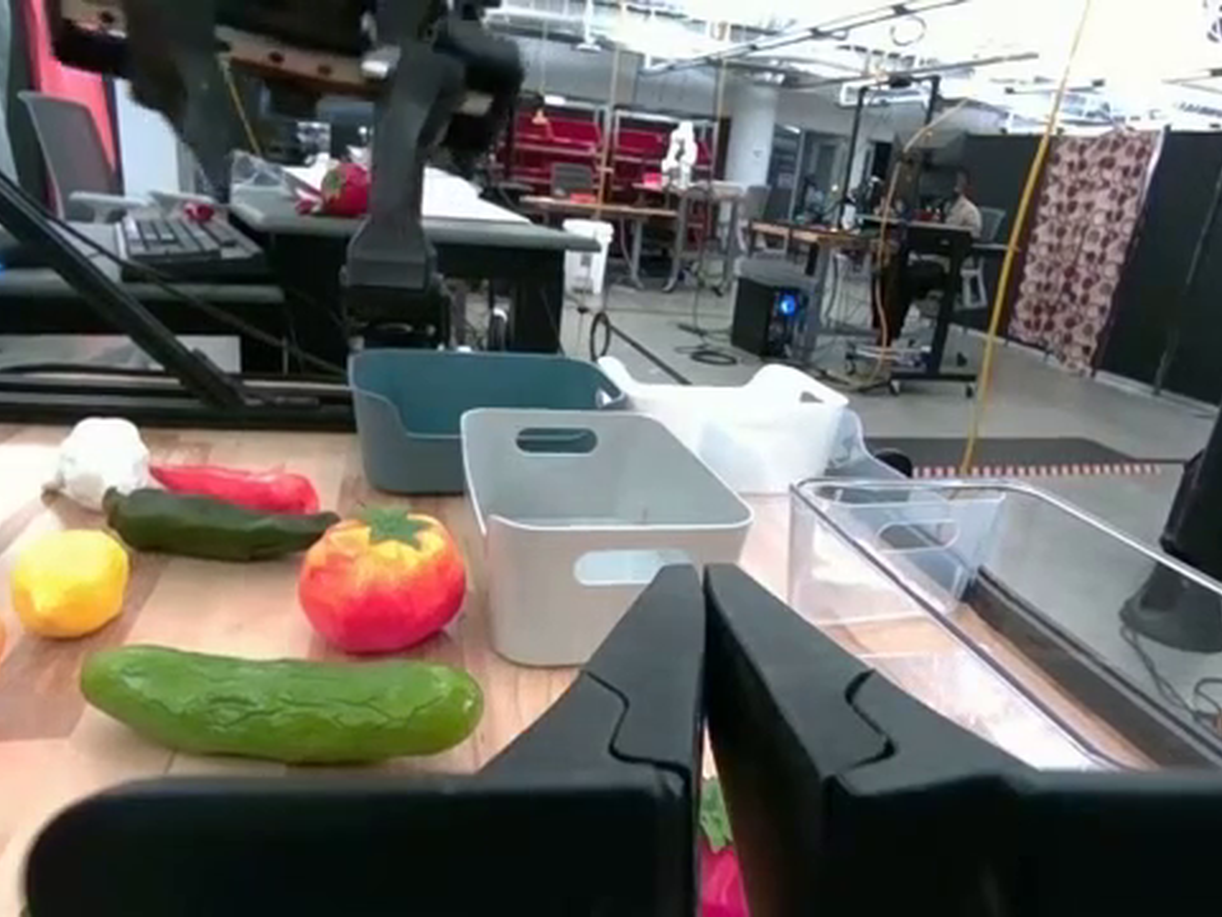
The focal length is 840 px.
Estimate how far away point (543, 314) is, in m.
1.351
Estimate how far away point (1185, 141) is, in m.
4.330
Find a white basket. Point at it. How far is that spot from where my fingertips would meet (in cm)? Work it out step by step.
Where the fingertips would meet: at (700, 602), depth ≈ 10.9 cm
White basket: at (579, 482), depth ≈ 58.5 cm
Forward = object depth - fingertip depth = 58.5 - 10.9 = 47.6 cm
Right of the fingertips ≈ -3.9 cm
Down from the fingertips ≈ -0.3 cm
Distance = √(forward² + right² + down²) = √(47.6² + (-3.9)² + (-0.3)²) = 47.8 cm
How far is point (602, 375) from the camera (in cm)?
72.9
